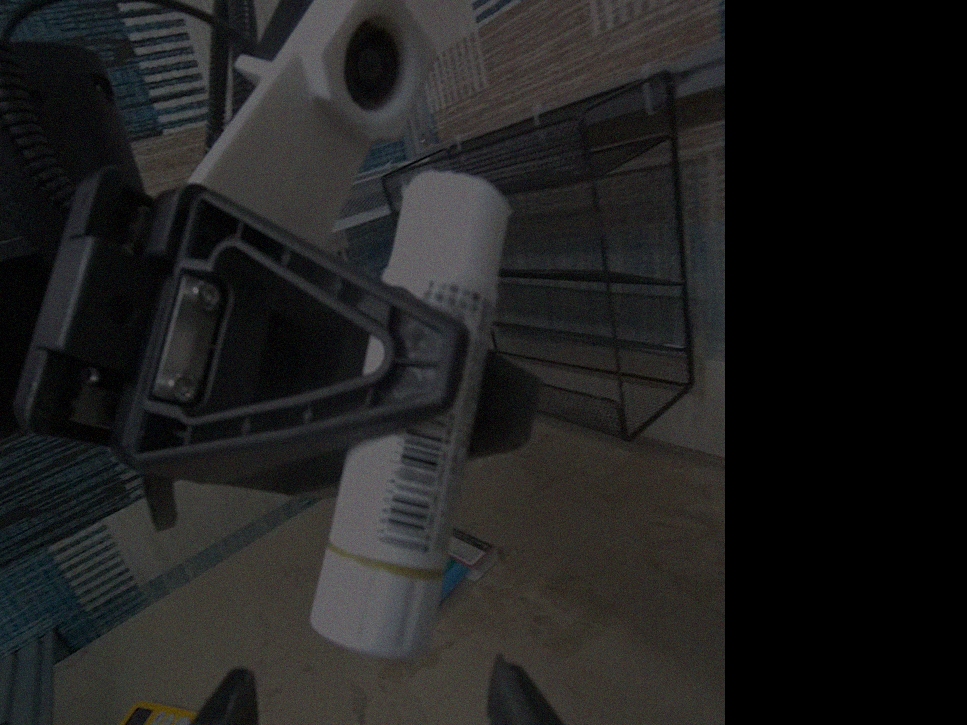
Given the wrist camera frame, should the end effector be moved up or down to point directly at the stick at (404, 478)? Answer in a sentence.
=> To aim directly at the stick at (404, 478), the end effector must shift, in its own camera frame, up.
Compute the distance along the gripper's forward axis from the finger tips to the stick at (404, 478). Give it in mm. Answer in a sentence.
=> Moving straight along its axis, the tool tip reaches the level of the stick at (404, 478) after 18 mm.
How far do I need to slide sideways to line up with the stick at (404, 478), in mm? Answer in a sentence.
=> The left/right displacement of the stick at (404, 478) relative to the tool tip is 7 mm right.
